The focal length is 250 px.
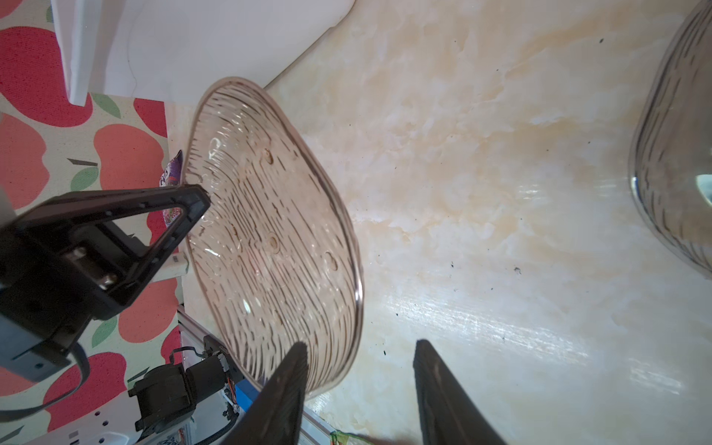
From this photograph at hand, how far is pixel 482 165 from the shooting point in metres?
0.183

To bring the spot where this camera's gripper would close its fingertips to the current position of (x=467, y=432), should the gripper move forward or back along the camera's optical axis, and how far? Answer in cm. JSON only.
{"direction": "back", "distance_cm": 3.8}

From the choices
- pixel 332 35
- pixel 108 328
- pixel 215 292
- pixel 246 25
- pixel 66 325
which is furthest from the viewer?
pixel 108 328

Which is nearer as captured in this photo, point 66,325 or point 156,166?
point 66,325

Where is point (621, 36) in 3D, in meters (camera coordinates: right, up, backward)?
(0.142, 0.089, -0.134)

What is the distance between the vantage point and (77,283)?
0.457ft

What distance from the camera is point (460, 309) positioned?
0.667 ft

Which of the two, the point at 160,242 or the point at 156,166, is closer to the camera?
the point at 160,242

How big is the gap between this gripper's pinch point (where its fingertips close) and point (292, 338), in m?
0.055

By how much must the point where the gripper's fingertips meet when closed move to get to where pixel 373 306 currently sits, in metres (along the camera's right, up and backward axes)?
(0.016, -0.042, -0.165)

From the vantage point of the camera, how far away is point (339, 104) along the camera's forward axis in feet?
0.871

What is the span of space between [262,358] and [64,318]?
10.9 centimetres

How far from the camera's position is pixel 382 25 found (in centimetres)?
22.5

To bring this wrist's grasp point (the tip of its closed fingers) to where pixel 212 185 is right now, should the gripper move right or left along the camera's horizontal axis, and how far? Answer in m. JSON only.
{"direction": "left", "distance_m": 0.096}

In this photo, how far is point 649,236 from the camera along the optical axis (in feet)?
0.441

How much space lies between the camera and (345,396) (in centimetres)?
29.7

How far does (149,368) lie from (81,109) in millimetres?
626

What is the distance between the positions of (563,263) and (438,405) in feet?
0.478

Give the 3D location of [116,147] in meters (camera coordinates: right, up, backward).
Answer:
(-0.599, 0.149, -0.613)

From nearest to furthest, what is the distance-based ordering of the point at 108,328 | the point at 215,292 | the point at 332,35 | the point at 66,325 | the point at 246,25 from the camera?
the point at 66,325, the point at 215,292, the point at 246,25, the point at 332,35, the point at 108,328

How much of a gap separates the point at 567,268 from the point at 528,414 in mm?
105

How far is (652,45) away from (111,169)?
89.4 centimetres

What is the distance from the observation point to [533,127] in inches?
6.38

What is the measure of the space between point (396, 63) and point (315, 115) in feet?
0.365

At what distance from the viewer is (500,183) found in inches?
6.97

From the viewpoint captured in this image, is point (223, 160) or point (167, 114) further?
point (167, 114)

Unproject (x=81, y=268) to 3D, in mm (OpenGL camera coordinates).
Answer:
(-155, -30, -139)
